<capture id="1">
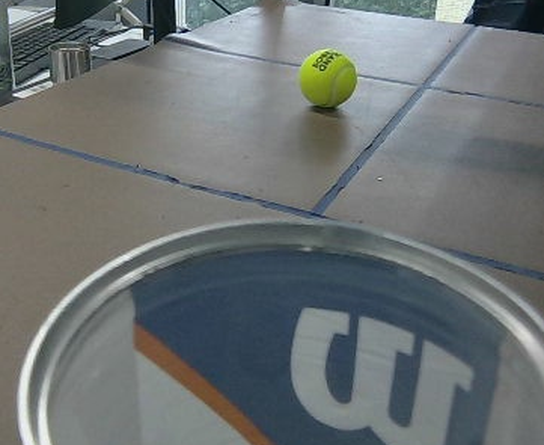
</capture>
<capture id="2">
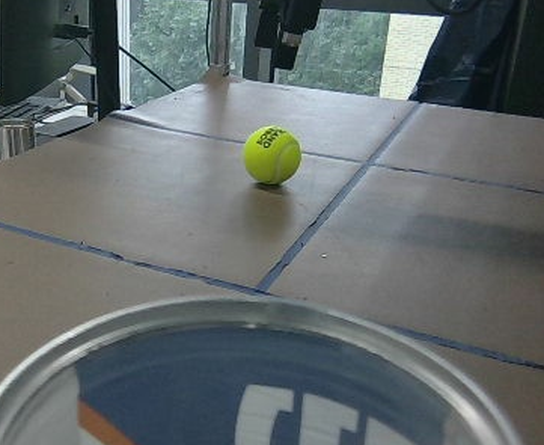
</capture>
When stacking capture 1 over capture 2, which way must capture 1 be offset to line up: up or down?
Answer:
down
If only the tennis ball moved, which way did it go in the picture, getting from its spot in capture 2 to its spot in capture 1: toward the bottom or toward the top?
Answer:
toward the top
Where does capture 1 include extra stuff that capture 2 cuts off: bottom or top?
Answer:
bottom
